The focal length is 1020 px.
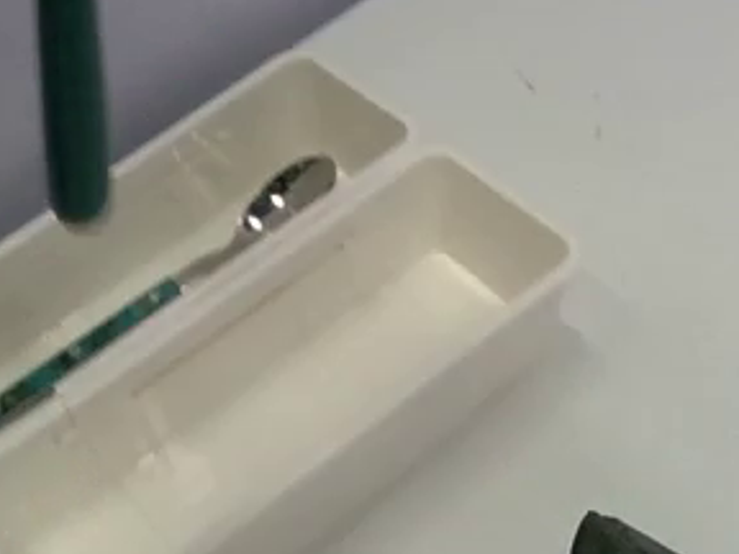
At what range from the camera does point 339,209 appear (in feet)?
1.452

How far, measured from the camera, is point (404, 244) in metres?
0.483

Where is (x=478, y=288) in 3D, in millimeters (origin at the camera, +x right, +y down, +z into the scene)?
(50, 6, 480)

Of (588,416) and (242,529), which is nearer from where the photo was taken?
(242,529)

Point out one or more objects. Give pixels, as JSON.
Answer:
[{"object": "green patterned handle", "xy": [165, 293]}]

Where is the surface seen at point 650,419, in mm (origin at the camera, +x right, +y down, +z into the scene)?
(118, 60, 428)

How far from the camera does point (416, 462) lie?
0.426 meters

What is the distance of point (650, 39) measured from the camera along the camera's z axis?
0.580m

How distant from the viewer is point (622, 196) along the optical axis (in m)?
0.510

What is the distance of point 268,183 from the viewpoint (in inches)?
20.20

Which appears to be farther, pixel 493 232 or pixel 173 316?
pixel 493 232

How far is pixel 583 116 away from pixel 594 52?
51 millimetres

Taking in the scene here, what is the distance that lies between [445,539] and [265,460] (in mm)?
86

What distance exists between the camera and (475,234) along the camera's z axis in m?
0.466

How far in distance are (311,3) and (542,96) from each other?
16.6 cm

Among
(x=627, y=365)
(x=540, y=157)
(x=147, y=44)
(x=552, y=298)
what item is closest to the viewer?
(x=552, y=298)

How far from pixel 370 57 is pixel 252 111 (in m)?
0.116

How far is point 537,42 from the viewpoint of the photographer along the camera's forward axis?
592 millimetres
